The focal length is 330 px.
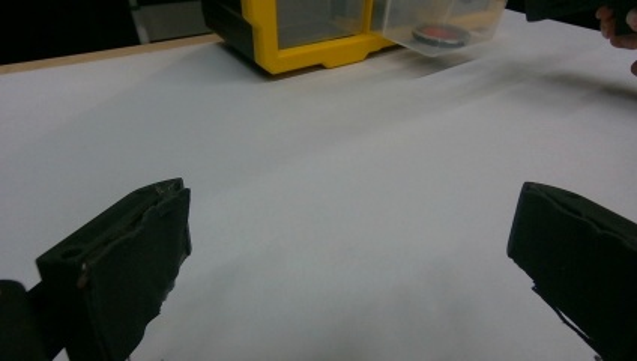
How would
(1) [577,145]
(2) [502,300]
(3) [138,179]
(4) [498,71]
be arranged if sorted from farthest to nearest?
(4) [498,71], (1) [577,145], (3) [138,179], (2) [502,300]

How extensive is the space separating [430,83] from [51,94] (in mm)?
357

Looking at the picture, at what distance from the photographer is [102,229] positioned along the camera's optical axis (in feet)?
0.211

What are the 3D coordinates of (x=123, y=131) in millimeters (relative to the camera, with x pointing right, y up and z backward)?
(-149, 38, -248)

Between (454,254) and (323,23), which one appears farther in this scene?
(323,23)

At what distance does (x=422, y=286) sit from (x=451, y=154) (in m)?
0.119

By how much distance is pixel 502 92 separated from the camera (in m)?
0.323

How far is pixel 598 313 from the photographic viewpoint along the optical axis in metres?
0.066

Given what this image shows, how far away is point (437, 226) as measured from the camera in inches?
7.28

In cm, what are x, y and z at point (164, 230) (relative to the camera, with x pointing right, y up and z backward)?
(-3.6, -1.2, -7.7)

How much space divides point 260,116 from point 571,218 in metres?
0.234

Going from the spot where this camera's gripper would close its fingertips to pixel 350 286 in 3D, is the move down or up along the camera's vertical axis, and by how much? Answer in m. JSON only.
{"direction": "down", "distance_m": 0.042}

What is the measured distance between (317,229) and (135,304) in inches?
4.67

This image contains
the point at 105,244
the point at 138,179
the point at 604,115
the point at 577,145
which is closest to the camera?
the point at 105,244

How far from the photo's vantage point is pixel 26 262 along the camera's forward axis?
15.7 cm

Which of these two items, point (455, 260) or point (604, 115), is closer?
point (455, 260)

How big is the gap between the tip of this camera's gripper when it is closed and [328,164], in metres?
0.112

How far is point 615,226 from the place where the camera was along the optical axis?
0.065 m

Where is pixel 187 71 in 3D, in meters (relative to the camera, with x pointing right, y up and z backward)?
(-0.136, 0.113, -0.335)

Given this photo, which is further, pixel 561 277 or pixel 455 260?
pixel 455 260

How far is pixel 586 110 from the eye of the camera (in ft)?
0.981

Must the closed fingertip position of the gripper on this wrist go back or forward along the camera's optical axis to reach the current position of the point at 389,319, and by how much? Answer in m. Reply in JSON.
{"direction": "forward", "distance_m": 0.029}

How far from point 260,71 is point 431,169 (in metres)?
0.211

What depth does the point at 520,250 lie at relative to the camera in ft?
0.283

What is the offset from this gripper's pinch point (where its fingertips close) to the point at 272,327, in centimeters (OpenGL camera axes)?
(-2.9, -5.5, -2.4)

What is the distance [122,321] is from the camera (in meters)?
0.063

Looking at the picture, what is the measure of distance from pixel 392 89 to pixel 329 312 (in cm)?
23.9
